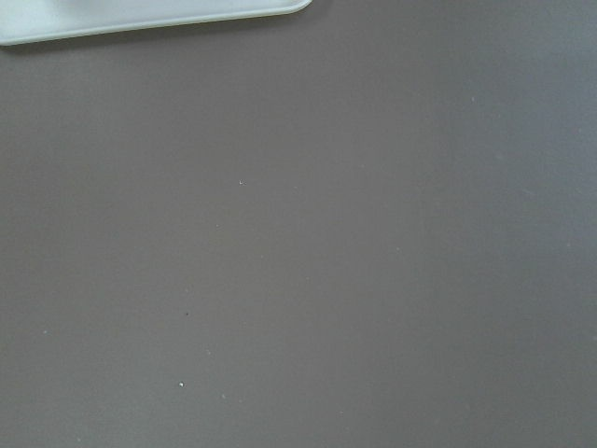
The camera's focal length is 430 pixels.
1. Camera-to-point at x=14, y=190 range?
37.6 cm.
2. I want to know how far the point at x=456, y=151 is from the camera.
36.9 cm.
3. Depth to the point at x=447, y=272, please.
36.9 cm.
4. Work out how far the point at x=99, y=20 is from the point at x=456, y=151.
32.4 cm.
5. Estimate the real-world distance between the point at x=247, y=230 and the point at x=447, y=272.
17.4 cm.
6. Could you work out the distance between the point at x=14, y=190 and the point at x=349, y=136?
29.4 cm.
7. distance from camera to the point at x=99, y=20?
36.9 cm.
